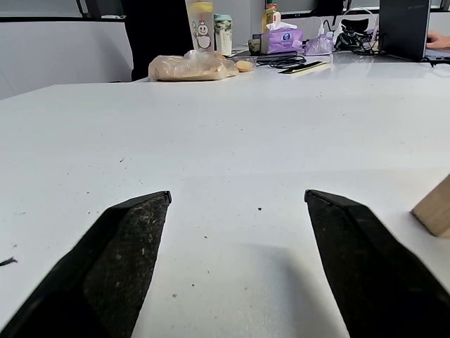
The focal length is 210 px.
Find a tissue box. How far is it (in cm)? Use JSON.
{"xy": [282, 40], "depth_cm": 75.5}
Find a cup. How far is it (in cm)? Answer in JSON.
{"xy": [200, 10], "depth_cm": 56.6}
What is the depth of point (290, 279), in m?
0.10
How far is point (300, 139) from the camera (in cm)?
20.8
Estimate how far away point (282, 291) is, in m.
0.09
